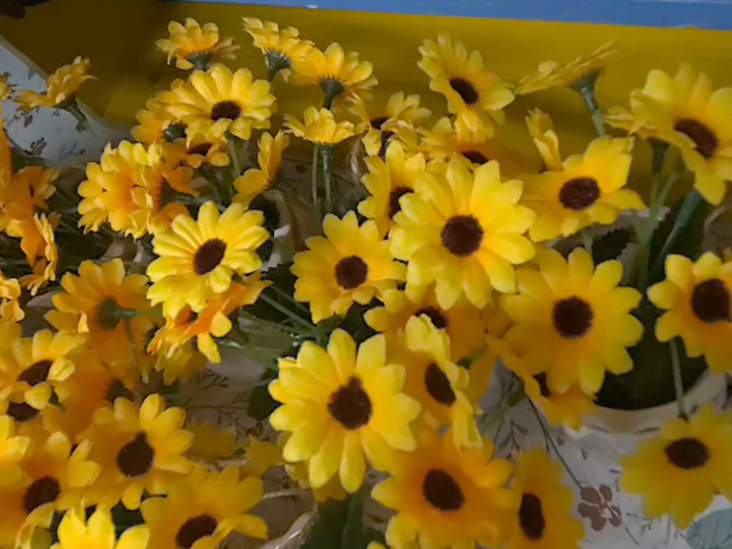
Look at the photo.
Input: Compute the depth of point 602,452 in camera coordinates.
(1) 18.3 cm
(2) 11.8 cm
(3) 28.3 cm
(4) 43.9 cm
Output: 3
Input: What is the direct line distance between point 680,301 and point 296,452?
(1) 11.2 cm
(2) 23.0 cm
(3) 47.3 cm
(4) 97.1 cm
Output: 1
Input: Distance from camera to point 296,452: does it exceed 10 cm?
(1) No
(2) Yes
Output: 2
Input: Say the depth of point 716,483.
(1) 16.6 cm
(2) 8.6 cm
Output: 1
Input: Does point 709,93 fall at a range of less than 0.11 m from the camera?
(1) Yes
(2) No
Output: 2
